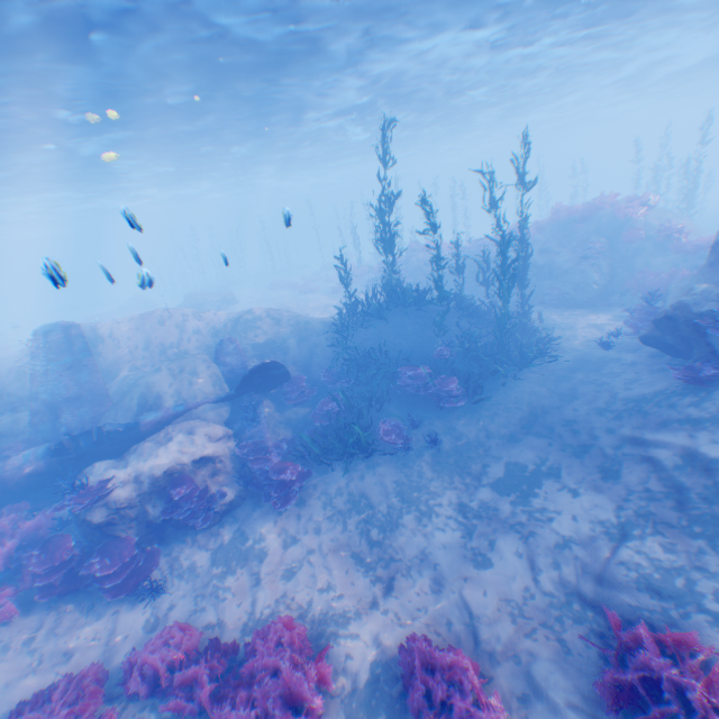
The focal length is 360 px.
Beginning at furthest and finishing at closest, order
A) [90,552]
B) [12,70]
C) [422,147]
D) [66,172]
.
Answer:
[422,147] → [66,172] → [12,70] → [90,552]

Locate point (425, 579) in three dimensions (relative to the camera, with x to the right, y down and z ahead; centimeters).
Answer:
(142, 475, 777)

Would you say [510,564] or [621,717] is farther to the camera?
[510,564]

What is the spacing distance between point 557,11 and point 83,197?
45261mm

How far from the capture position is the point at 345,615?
7.43m

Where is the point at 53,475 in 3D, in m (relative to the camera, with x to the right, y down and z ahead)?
(-9.47, 3.60, 11.12)

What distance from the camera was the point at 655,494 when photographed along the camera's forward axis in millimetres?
6895

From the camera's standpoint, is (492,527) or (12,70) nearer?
(492,527)

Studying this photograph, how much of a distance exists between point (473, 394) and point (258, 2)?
14433mm

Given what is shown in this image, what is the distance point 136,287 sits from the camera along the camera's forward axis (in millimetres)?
73812

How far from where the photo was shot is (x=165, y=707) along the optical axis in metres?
5.91

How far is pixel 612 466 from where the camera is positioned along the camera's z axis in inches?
309

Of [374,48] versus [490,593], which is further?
[374,48]

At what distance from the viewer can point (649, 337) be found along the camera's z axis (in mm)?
10477

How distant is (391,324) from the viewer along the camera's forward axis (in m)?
14.2

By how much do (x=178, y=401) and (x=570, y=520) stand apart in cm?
1173

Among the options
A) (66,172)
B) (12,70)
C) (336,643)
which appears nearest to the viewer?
(336,643)

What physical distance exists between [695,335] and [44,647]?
53.8 ft

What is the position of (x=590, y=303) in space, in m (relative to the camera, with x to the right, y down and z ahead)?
(11.11, -2.68, 17.30)

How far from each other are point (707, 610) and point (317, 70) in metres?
22.7

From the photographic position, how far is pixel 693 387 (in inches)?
320

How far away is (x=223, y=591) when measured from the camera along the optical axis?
8.64 meters

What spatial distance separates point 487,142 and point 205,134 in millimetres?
45626
